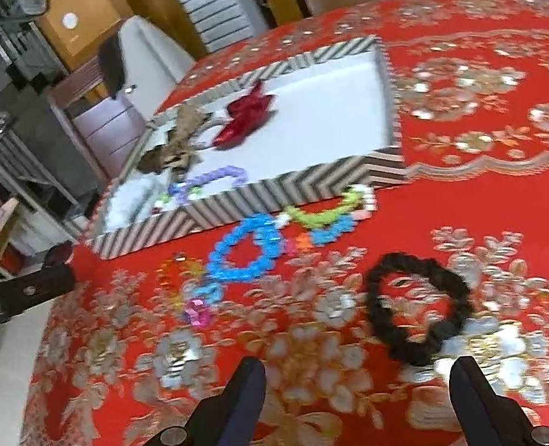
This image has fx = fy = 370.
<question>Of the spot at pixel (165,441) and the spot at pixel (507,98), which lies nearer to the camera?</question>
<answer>The spot at pixel (165,441) is closer.</answer>
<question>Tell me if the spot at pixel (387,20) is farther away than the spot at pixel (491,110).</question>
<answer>yes</answer>
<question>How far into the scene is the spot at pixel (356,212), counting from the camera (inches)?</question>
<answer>That's 9.8 inches.</answer>
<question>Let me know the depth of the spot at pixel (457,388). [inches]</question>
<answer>3.5 inches from the camera.</answer>
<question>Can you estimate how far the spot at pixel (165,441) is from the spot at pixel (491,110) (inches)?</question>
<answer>approx 13.1 inches</answer>
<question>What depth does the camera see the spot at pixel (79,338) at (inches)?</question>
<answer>Maybe 13.0 inches.</answer>
